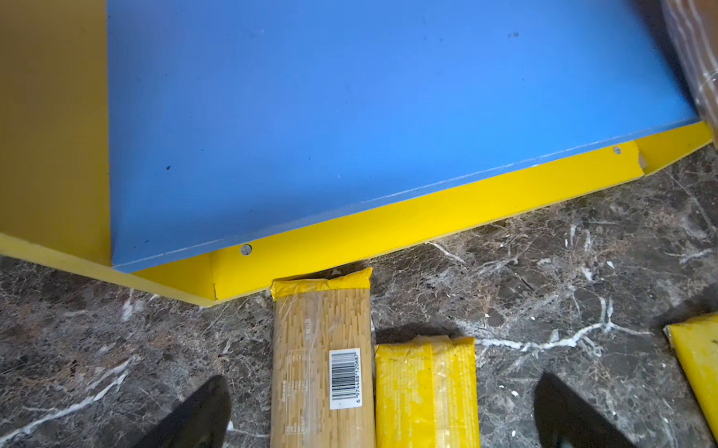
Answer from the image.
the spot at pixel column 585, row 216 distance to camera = 33.4 cm
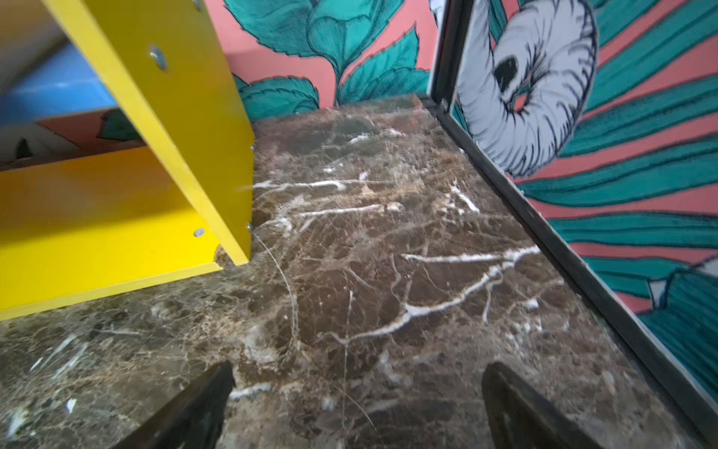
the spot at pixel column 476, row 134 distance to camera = 39.5 cm
